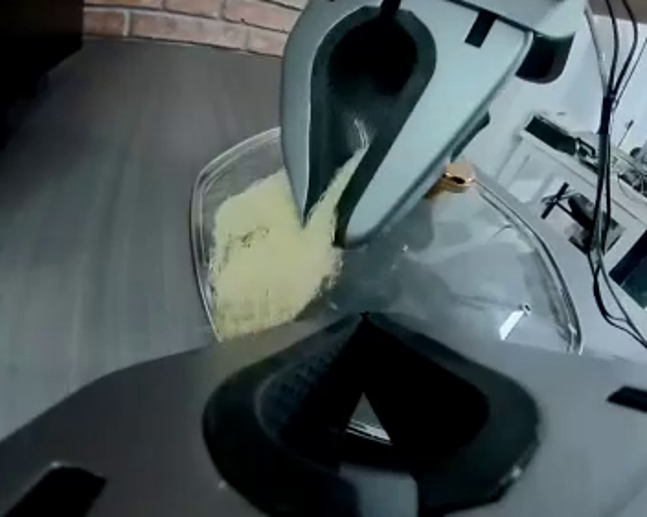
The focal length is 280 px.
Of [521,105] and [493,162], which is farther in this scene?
[493,162]

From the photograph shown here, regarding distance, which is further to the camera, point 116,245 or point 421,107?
point 116,245

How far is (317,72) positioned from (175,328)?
0.13 metres

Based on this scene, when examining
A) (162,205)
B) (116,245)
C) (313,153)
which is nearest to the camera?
(313,153)

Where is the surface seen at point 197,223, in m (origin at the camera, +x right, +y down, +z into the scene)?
(-0.076, -0.018, 0.163)

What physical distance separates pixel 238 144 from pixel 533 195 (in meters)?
1.87

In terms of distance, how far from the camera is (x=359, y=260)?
0.18 metres

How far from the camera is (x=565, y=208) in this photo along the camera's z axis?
1.51 m

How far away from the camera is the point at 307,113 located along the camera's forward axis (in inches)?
4.45

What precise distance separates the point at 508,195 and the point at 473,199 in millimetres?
90

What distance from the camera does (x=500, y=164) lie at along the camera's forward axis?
935mm

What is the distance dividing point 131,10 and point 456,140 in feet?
2.09

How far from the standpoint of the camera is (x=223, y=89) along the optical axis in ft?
1.05

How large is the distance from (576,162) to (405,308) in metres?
1.05

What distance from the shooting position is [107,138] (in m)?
0.19

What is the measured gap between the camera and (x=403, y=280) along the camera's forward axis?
0.18 metres

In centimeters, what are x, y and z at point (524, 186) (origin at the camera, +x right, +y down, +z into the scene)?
(121.9, -37.4, 138.2)

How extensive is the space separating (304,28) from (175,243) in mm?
135

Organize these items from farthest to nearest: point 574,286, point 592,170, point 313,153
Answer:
point 592,170 > point 574,286 > point 313,153

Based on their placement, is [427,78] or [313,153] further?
[313,153]

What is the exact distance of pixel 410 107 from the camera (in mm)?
94

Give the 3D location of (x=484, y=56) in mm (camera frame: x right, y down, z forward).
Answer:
(63, -76, 77)

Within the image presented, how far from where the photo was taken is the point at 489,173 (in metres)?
0.95
